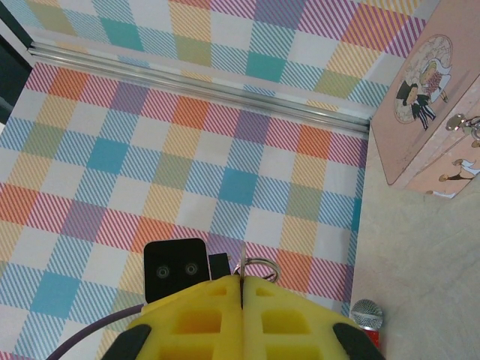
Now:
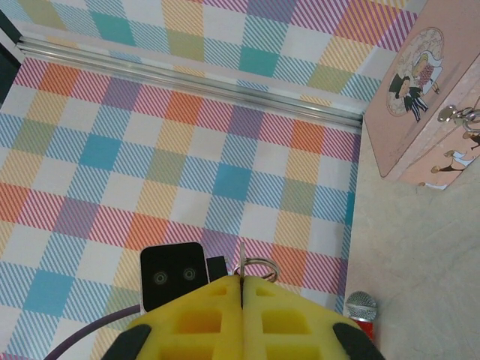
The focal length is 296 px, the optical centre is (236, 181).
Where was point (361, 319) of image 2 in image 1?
[366, 328]
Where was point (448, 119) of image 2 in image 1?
[457, 128]
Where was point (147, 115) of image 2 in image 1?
[154, 119]
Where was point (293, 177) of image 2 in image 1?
[299, 182]
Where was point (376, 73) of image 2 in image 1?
[383, 79]
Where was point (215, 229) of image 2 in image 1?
[221, 233]
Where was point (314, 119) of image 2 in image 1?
[321, 124]
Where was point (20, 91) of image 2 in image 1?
[31, 95]
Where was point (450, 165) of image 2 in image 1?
[458, 173]
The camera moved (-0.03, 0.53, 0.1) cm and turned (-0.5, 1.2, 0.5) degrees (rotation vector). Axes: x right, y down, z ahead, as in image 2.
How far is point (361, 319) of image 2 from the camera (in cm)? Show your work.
Same point in image 1: (366, 328)
Lens distortion: small
Without the rotation = (366, 328) rotated by (0.5, -1.2, -0.5) degrees = (359, 322)
Disparity in y = 322 - 319 = 3 px, too small to triangulate
Depth by eye: about 48.8 cm
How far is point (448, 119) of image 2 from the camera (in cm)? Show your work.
Same point in image 1: (457, 128)
Lens distortion: small
Without the rotation = (457, 128) rotated by (0.5, -1.2, -0.5) degrees = (447, 124)
Disparity in y = 124 - 119 = 5 px, too small to triangulate
Depth by eye: about 33.3 cm
